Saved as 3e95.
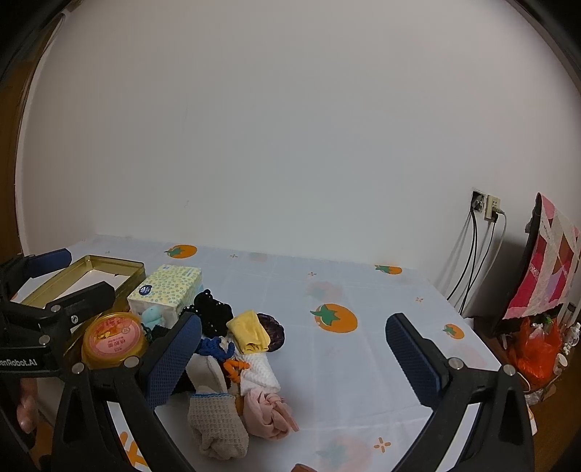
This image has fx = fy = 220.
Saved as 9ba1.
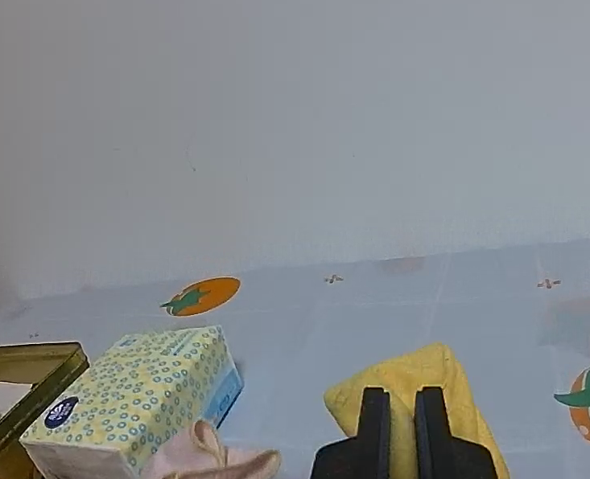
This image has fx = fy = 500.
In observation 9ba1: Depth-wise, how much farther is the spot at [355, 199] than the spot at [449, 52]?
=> 72 mm
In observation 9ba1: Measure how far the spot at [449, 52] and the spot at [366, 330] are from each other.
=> 248 mm
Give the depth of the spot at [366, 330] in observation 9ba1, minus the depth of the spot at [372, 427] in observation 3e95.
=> 180 mm
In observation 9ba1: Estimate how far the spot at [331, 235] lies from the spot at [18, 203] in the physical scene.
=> 464 mm
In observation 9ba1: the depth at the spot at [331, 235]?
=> 492 mm
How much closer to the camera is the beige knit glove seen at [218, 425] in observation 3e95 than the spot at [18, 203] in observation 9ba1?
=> 489 mm
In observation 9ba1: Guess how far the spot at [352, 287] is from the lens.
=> 450 mm
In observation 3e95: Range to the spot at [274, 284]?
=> 470 mm
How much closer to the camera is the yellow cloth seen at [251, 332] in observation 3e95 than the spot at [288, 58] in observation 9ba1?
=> 189 mm
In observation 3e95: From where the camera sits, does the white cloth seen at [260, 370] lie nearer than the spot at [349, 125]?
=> Yep
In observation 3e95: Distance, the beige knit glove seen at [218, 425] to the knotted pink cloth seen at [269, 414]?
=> 52 mm
